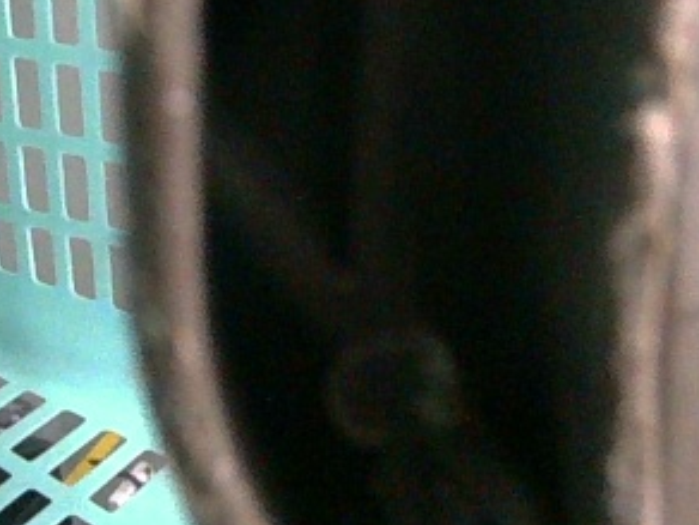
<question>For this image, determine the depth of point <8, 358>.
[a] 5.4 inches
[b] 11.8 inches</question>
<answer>b</answer>
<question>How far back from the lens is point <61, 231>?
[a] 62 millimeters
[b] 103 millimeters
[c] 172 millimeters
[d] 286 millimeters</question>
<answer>d</answer>
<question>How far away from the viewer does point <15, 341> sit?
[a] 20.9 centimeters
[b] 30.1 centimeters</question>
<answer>b</answer>
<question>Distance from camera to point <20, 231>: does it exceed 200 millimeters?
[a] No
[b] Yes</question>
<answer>b</answer>
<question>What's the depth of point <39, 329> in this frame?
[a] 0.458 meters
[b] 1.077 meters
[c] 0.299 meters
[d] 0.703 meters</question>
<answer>c</answer>
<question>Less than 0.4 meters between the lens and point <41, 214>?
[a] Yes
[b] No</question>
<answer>a</answer>
